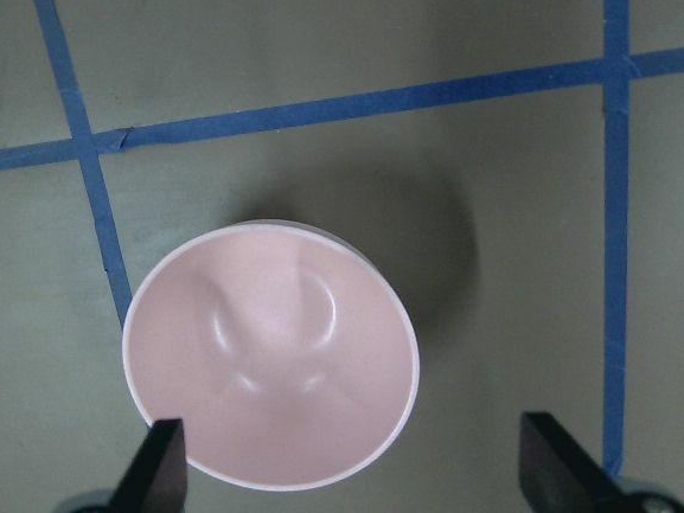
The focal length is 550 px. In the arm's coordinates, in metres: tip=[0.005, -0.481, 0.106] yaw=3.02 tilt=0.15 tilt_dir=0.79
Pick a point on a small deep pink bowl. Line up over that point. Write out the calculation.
Small deep pink bowl: at (267, 335)
Spot straight below the gripper: (354, 313)
Error right in the picture ≈ -0.043 m
Error up in the picture ≈ -0.018 m
Picture right, in the arm's axes = (cos(yaw), sin(yaw)) = (cos(3.02), sin(3.02)) = (-0.993, 0.121)
Picture up, in the arm's axes = (-sin(yaw), cos(yaw)) = (-0.121, -0.993)
Move = error right × picture right + error up × picture up = -0.043 × (-0.993, 0.121) + (-0.018) × (-0.121, -0.993) = (0.045, 0.013) m
New position = tip + move = (0.005, -0.481) + (0.045, 0.013) = (0.050, -0.468) m
Length of the move = √(0.045² + 0.013²) = 0.047 m
Lined up before the move (within 0.02 m)? 0.047 ≥ 0.02, so no
